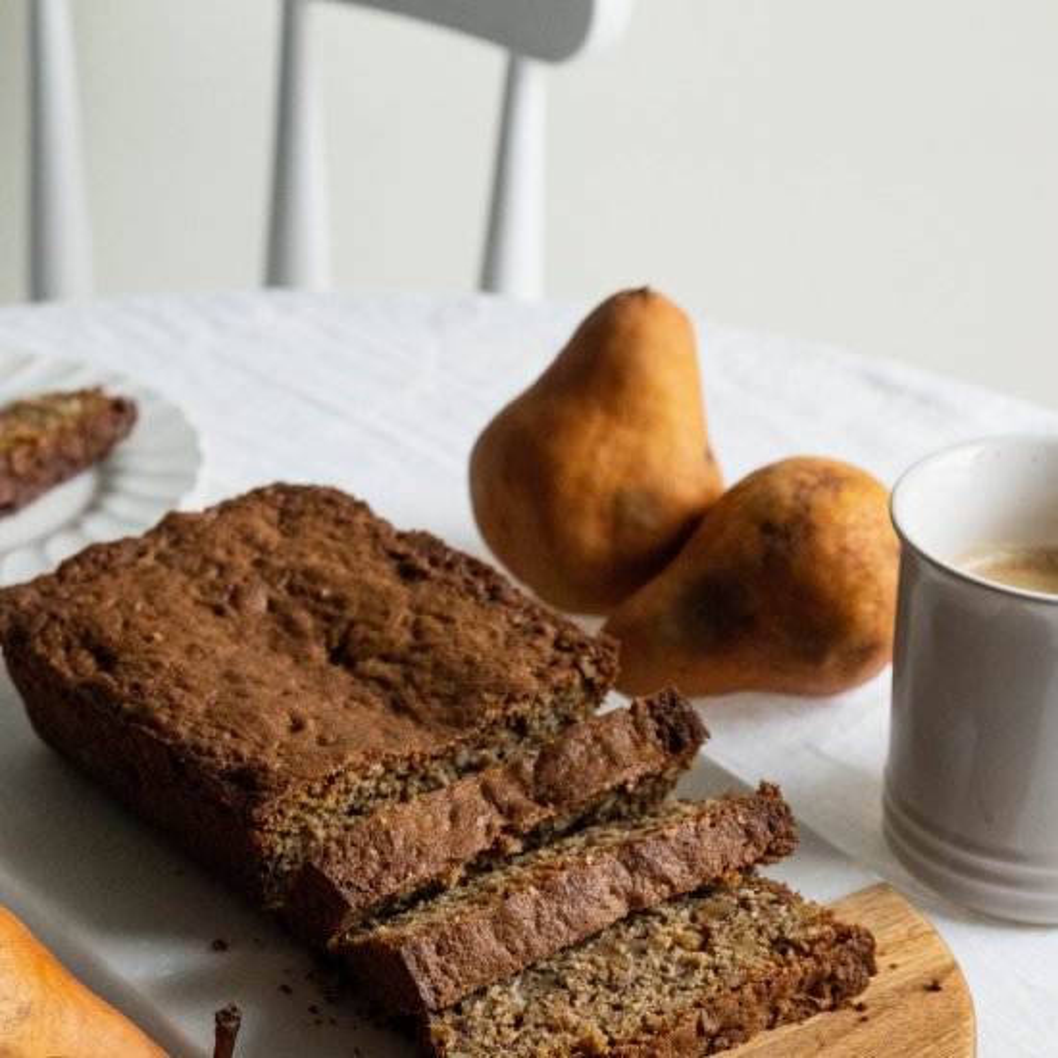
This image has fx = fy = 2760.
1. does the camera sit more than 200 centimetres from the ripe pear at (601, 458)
nope
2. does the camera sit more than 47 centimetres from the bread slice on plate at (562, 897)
yep
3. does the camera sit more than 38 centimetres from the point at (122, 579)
yep
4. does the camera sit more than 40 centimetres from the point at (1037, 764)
yep
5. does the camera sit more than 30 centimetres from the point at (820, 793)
yep
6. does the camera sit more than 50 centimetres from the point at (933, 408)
yep
